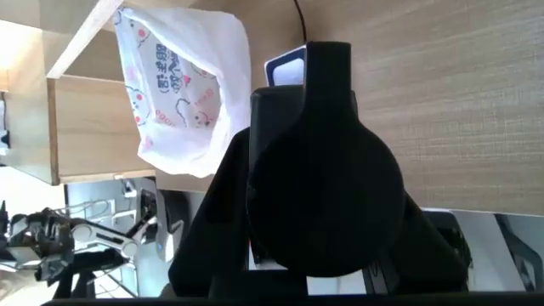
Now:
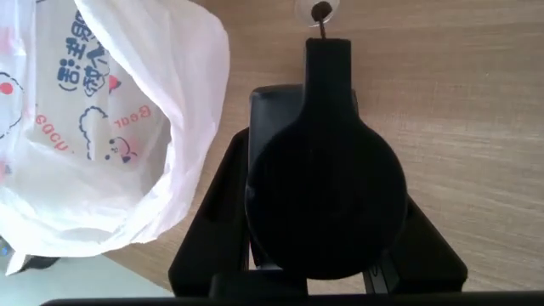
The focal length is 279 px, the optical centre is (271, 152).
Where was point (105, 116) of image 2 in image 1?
[189, 103]
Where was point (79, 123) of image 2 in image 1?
[176, 109]
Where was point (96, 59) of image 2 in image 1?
[173, 69]
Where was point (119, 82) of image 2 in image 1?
[189, 78]
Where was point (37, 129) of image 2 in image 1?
[157, 118]
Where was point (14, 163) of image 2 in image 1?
[153, 138]
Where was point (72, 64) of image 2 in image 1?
[163, 76]
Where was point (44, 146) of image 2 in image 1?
[163, 126]
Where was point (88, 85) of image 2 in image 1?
[174, 86]
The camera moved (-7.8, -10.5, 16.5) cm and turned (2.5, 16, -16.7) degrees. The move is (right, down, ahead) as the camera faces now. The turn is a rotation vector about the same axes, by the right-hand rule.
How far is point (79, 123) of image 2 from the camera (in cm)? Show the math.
In image 1: (176, 109)
Lens distortion: small
Corrected for the turn = (176, 109) rotated by (-2.5, -16, 16.7) degrees = (98, 75)
Parallax in y = 75 − 123 = -48 px
Pixels from centre = 75 − 152 = -77 px
Depth = (focal length × move down − pixels from centre × move ahead) ÷ parallax = (279 × (-10.5) − (-77) × 16.5) ÷ (-48) = (-2929.5 − (-1270.5)) ÷ (-48) = -1659 ÷ (-48) = 34.6 cm
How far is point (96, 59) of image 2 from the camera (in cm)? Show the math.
In image 1: (173, 69)
Lens distortion: small
Corrected for the turn = (173, 69) rotated by (-2.5, -16, 16.7) degrees = (109, 32)
Parallax in y = 32 − 59 = -27 px
Pixels from centre = 32 − 152 = -120 px
Depth = (focal length × move down − pixels from centre × move ahead) ÷ parallax = (279 × (-10.5) − (-120) × 16.5) ÷ (-27) = (-2929.5 − (-1980)) ÷ (-27) = -949.5 ÷ (-27) = 35.2 cm
